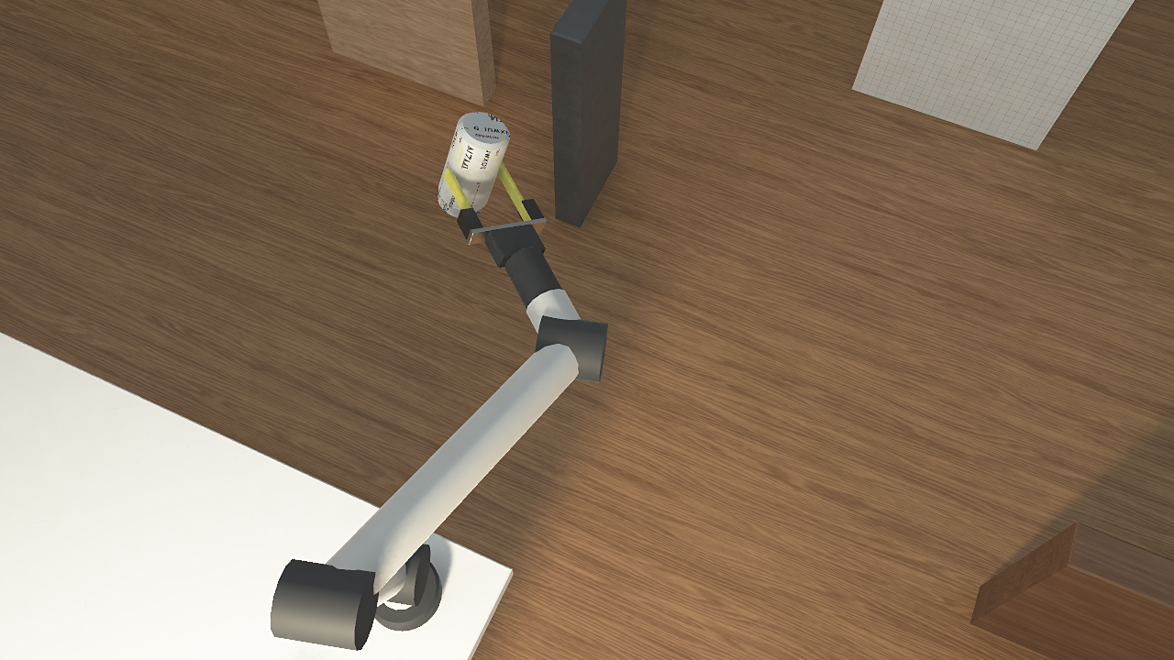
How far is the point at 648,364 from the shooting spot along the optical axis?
6.937 ft

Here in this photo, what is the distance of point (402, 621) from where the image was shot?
3.893ft

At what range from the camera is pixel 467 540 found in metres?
1.92

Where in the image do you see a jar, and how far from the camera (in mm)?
[474, 160], 1232 mm

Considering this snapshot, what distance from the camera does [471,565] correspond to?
1.26 m

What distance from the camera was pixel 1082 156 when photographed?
2.41 m

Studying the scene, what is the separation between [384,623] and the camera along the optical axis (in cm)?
118.9

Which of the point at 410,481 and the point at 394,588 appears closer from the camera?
the point at 410,481

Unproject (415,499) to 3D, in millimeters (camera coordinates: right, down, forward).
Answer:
(-170, 168, 958)

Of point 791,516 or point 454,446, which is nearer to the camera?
point 454,446

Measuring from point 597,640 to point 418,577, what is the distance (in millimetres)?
811

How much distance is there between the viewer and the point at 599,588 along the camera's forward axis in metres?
1.88

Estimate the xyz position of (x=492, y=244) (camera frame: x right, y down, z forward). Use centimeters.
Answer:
(-11.9, -10.8, 121.0)

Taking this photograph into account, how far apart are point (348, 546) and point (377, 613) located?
0.31m

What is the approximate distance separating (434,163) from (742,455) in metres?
1.04

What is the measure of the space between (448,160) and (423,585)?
54.0 centimetres

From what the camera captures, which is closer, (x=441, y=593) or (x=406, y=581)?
(x=406, y=581)

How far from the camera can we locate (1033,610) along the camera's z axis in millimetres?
1677
